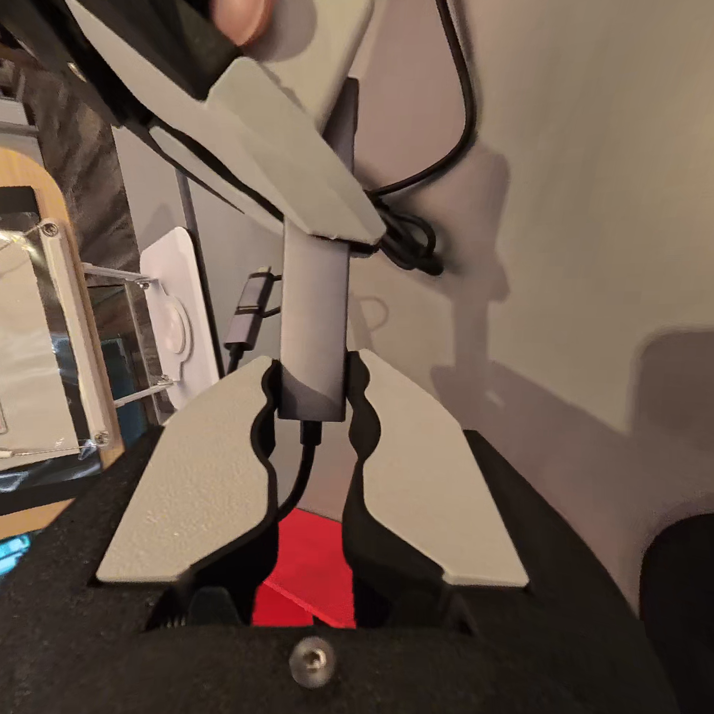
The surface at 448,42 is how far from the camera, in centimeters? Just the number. 22.7
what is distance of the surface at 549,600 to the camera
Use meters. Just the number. 0.061
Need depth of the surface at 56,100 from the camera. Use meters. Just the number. 2.743
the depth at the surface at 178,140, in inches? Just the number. 5.1
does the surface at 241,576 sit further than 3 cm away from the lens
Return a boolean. true
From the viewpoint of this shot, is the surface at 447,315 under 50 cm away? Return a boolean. true
